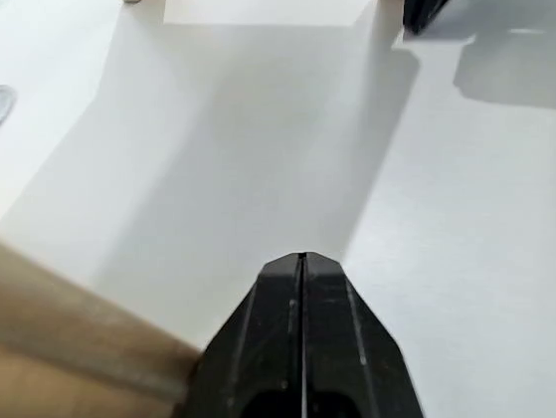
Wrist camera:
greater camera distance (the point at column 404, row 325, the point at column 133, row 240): the point at column 133, row 240
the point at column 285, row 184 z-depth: 5 inches
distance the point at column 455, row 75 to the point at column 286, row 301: 5 inches
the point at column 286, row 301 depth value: 3 inches
